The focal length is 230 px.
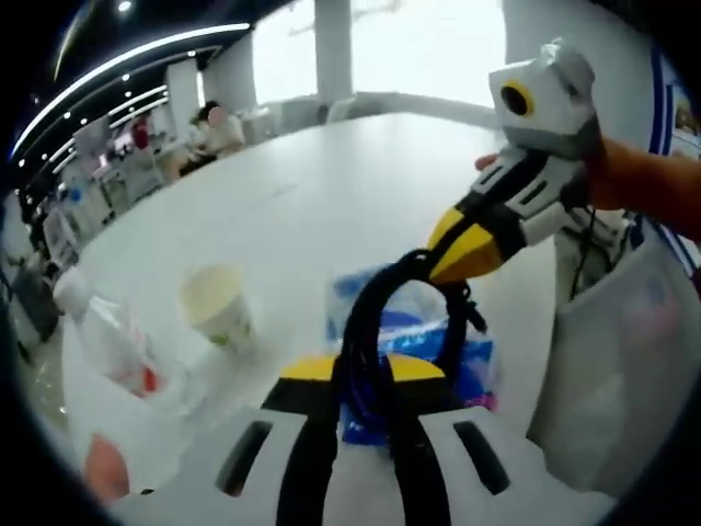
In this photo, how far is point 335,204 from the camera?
1.449 feet

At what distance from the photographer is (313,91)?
265.3 cm

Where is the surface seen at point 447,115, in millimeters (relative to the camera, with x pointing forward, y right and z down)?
(1903, 879, -1422)

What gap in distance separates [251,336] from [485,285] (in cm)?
29.0

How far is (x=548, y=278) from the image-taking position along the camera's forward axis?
10.86 inches

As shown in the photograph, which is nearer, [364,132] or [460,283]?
[460,283]

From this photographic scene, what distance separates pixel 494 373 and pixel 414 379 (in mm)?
172

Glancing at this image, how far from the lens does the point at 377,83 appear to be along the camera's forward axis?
2125 millimetres

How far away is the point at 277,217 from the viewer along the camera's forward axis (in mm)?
414

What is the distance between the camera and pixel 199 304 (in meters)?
0.173

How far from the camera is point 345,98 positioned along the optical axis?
2.443 meters

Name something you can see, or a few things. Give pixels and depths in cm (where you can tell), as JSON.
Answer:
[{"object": "blue packet", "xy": [427, 329], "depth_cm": 21.4}, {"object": "black cable", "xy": [367, 329]}]

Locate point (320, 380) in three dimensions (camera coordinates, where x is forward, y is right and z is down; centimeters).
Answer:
(8.3, -1.6, 4.9)

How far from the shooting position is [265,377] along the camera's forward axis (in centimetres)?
19.5

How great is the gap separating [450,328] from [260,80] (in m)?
4.728

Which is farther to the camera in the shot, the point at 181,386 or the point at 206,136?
the point at 206,136

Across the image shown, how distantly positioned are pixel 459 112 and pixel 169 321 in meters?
2.505

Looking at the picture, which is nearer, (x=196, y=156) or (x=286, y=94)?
(x=196, y=156)
